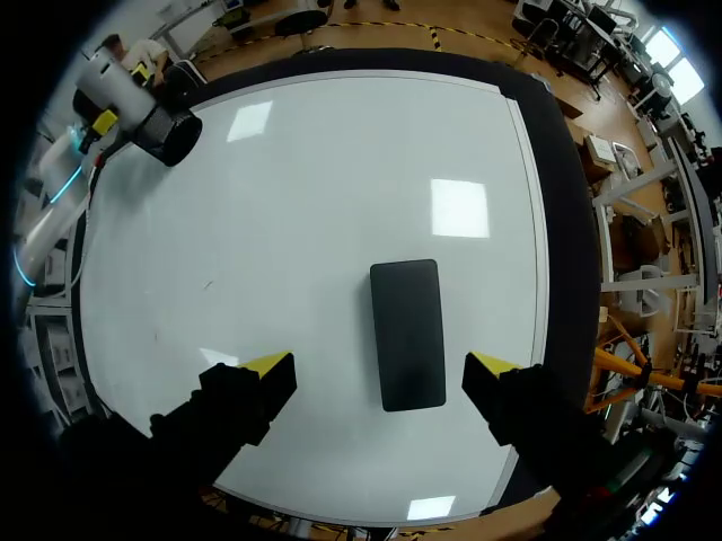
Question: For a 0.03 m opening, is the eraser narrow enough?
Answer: no

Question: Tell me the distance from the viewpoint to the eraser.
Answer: 0.152 m

